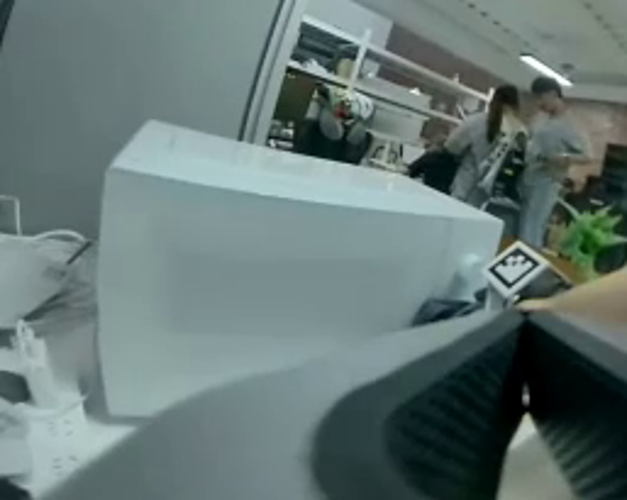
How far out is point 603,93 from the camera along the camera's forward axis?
2890mm

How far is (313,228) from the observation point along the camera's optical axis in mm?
401

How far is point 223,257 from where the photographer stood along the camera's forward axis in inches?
15.14

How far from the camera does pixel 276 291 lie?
41.7 cm

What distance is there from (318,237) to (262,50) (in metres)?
0.586

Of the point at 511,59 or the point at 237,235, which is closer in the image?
the point at 237,235

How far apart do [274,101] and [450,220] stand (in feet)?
1.841

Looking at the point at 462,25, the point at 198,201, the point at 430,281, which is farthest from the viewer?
the point at 462,25

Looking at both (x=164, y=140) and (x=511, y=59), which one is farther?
(x=511, y=59)

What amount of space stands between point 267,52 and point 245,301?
0.614 m

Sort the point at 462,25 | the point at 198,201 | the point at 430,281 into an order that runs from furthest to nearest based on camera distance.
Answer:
1. the point at 462,25
2. the point at 430,281
3. the point at 198,201

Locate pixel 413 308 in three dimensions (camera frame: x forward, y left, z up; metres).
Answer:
(0.481, -0.121, -0.078)

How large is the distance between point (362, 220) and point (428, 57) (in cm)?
409.3

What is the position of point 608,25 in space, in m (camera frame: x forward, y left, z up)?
(2.426, -2.837, 2.239)

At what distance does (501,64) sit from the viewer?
3429 millimetres

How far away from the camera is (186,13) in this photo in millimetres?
693

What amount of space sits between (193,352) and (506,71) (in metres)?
4.269

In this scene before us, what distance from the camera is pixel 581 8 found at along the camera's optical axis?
230.8cm

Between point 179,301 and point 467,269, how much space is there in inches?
13.21

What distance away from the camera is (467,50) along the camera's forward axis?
346.5 cm

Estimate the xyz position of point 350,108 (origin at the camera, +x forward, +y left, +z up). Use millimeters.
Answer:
(2109, -171, 805)

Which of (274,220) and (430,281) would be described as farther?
(430,281)

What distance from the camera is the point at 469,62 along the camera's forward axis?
3533 mm
